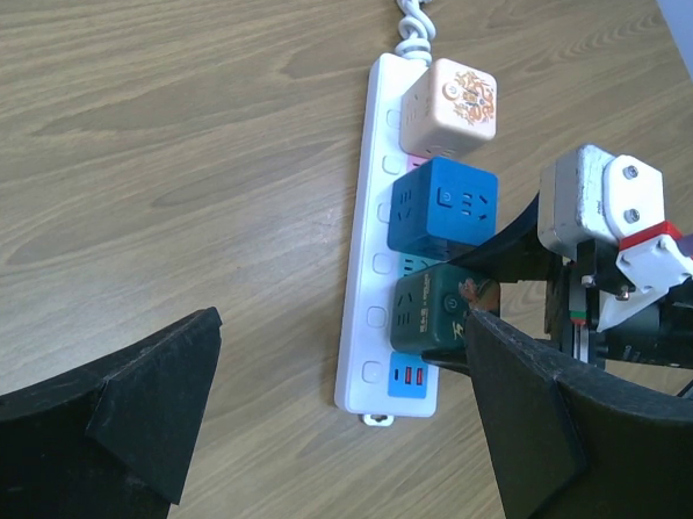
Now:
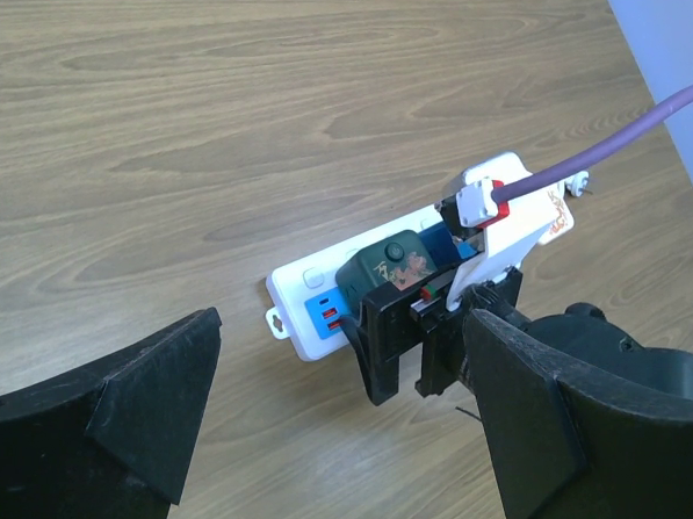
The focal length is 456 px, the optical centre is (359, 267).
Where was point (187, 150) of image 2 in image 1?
[122, 104]
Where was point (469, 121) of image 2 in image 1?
[449, 47]
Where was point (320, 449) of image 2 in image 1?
[302, 422]
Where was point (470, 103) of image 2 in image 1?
[450, 26]
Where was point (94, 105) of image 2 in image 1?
[2, 56]
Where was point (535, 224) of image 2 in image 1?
moved
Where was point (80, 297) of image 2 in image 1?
[16, 283]
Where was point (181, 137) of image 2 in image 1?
[114, 90]
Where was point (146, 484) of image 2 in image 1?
on the gripper
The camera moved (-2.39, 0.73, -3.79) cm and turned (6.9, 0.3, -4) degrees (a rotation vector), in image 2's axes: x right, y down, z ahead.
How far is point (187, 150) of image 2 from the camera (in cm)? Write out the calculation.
Match in image 1: (122, 104)
Lens distortion: small
With the camera's turn undone = (122, 104) rotated by (-6.9, -0.3, 4) degrees = (137, 148)
Disparity in x = 137 - 187 = -50 px
Pixels from centre = 137 - 359 = -222 px
Depth = (focal length * move right - pixels from centre * move ahead) / disparity = (456 * (-2.39) - (-222) * (-3.79)) / (-50) = (-1089.84 - 841.38) / (-50) = -1931.22 / (-50) = 38.6 cm
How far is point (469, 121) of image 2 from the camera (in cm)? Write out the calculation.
Match in image 1: (449, 47)
Lens distortion: small
With the camera's turn undone = (449, 47) rotated by (-6.9, -0.3, 4) degrees = (455, 118)
Disparity in x = 455 - 469 = -14 px
Pixels from centre = 455 - 359 = 96 px
Depth = (focal length * move right - pixels from centre * move ahead) / disparity = (456 * (-2.39) - 96 * (-3.79)) / (-14) = (-1089.84 - (-363.84)) / (-14) = -726 / (-14) = 51.9 cm
